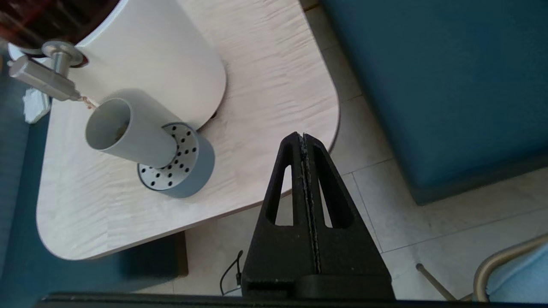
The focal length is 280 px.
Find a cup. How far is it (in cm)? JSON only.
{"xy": [153, 146], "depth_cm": 40.3}
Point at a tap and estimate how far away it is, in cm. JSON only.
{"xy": [44, 78], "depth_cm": 28.1}
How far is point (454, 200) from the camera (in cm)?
101.1
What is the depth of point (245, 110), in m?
0.501
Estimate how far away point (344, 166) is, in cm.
117.7
